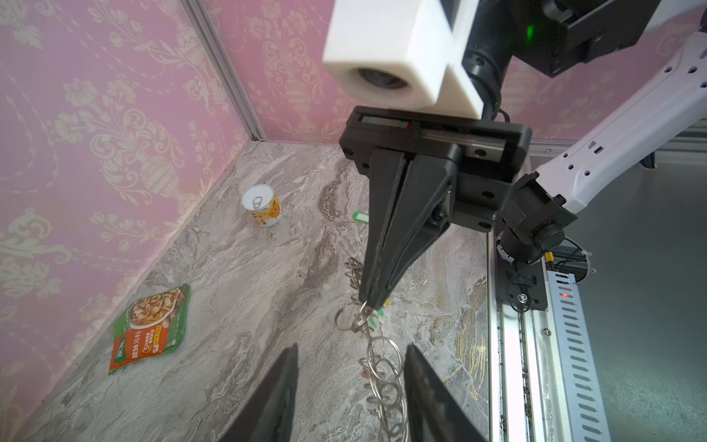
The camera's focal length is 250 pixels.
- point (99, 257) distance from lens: 51 cm.
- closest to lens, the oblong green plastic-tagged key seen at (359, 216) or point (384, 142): Point (384, 142).
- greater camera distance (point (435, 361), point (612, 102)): Point (612, 102).
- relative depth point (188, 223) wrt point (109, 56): 17 cm.
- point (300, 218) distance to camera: 59 cm.
